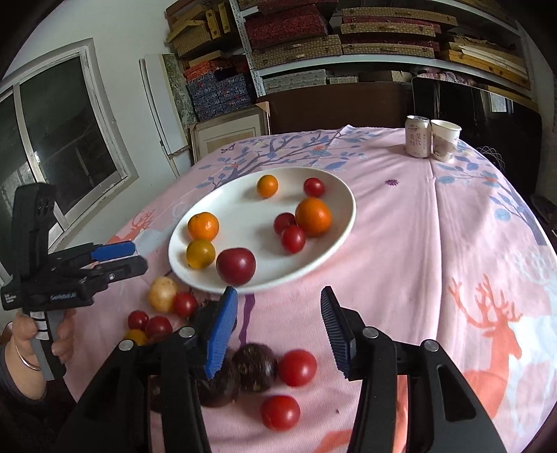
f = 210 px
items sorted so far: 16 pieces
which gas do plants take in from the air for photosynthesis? carbon dioxide
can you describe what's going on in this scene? a table with a patterned cloth has a big oval dish holding some round fruit or veg, with more of them lying loose in front. black gripper parts with blue tips reach in from the edges, and someone's hand is at the left. shelves stacked with boxes or cases fill the back of the room, and there's a window on the left.
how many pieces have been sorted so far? 16 pieces
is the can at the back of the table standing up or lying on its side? standing up
From where this photo was taken, how far away is the white plate @ 240,195? 14.6 inches
Depth of the drink can @ 418,137 from the viewer? 14.0 inches
How far away does the red tomato @ 297,368 sit from the point where this was shot? 5.2 inches
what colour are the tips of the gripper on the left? blue
The paper cup @ 446,139 closer than 8 inches to the lens? Return a boolean. false
